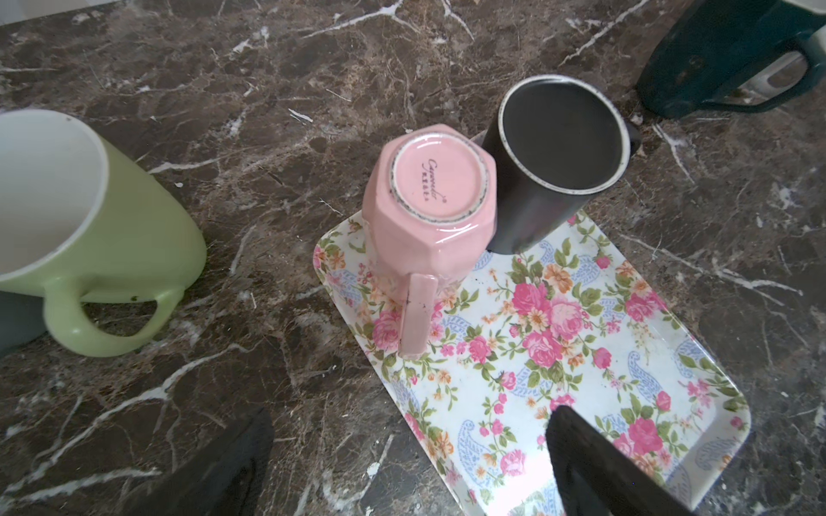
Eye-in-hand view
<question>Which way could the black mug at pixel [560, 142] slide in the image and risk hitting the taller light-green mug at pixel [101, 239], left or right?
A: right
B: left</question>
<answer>B</answer>
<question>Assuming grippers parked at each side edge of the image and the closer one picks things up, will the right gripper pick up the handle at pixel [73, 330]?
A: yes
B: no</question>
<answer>B</answer>
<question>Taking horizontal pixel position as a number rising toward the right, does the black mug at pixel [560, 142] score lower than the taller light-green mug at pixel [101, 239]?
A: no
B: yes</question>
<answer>A</answer>
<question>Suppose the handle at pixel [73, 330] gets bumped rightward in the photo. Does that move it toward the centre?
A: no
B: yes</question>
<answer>B</answer>
